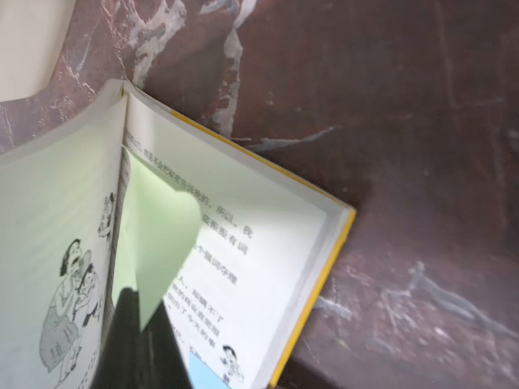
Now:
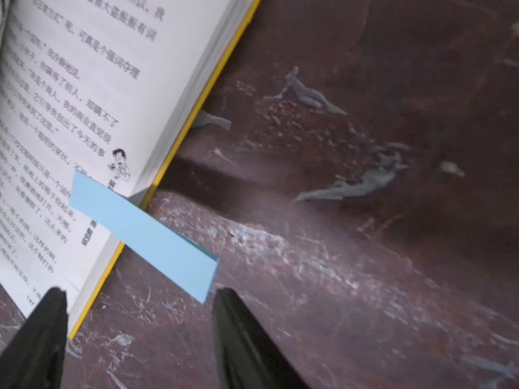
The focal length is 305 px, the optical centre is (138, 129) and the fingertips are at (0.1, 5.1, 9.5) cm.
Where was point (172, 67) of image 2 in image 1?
[269, 286]
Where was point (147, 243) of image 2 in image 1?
out of view
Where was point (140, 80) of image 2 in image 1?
[239, 286]
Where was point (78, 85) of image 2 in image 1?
[183, 274]
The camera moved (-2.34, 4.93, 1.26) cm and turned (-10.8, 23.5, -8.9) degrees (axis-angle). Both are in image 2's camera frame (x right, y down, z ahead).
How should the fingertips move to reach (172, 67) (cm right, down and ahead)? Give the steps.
Same point in image 1: (269, 286)
Lens distortion: small, but non-square pixels can throw off triangulation
Depth by eye ~ 11.2 cm
Right of the camera ~ 1.3 cm
Down from the camera ~ -2.1 cm
Offset = (right, down, depth) - fingertips = (1.3, -2.1, 11.2) - (0.1, 5.1, 9.5) = (1.2, -7.2, 1.7) cm
If I closed now, would that point be between the fingertips? no
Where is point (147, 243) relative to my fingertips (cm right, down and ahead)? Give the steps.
Same point in image 1: out of view, so can't triangulate
Depth by eye ~ 12.8 cm
Right of the camera ~ 0.4 cm
Down from the camera ~ 4.5 cm
Offset = (right, down, depth) - fingertips = (0.4, 4.5, 12.8) - (0.1, 5.1, 9.5) = (0.3, -0.6, 3.3) cm
If I closed now, would that point be between the fingertips? no
